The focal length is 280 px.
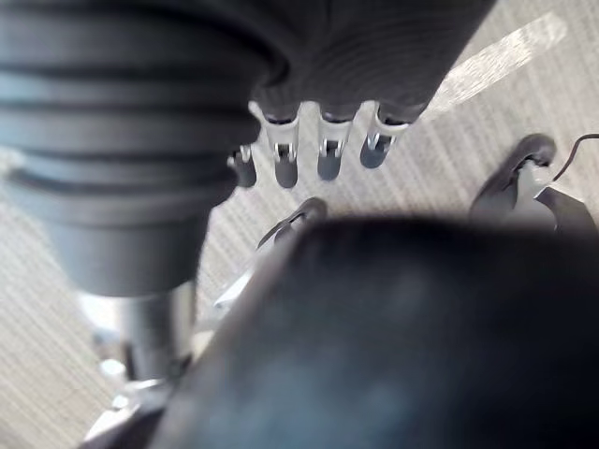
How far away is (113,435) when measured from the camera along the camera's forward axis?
0.250 ft

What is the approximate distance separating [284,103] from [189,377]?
0.10 meters

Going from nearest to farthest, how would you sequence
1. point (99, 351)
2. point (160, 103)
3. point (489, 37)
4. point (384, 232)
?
point (160, 103) → point (99, 351) → point (384, 232) → point (489, 37)

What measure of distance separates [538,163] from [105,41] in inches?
27.02

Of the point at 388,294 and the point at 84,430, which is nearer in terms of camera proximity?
the point at 388,294

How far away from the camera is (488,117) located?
0.50 m

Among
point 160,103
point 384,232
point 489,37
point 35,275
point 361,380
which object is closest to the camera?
point 160,103

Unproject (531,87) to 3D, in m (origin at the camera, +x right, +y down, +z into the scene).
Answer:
(0.410, -0.255, 0.484)

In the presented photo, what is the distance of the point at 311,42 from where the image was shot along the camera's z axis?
0.175ft

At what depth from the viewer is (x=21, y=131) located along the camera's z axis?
3.7 cm

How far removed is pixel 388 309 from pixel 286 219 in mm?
432

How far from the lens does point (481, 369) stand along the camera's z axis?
95mm

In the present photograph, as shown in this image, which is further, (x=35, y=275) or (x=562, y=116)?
(x=35, y=275)

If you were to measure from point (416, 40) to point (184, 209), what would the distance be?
0.06 meters

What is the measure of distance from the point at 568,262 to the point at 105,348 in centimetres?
17.7

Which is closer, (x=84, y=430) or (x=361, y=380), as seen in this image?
(x=361, y=380)

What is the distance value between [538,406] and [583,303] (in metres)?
0.05

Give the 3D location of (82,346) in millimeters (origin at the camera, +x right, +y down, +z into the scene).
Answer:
(-531, 281, 719)

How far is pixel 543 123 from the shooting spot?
499mm

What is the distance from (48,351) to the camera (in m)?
0.73

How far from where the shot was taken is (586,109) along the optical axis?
487 mm

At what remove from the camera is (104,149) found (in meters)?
0.04

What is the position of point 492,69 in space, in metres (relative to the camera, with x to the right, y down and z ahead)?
(0.340, -0.282, 0.481)
